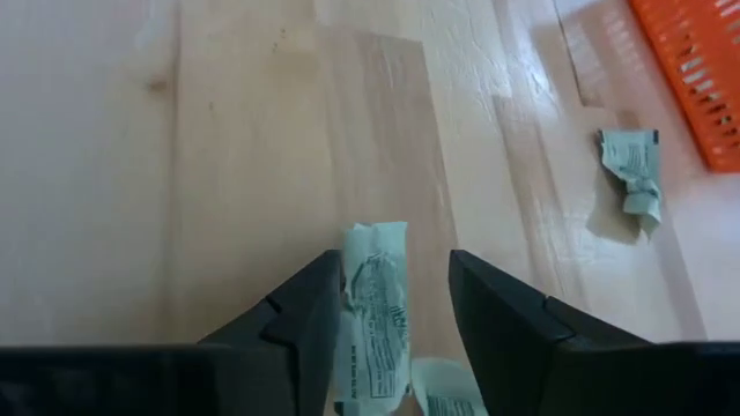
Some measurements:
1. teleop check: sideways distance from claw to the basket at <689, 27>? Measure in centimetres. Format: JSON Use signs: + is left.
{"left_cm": -16.2}
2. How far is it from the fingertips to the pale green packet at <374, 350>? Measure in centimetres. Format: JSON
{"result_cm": 2.4}
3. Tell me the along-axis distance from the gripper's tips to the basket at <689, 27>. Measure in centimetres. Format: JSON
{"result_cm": 12.6}
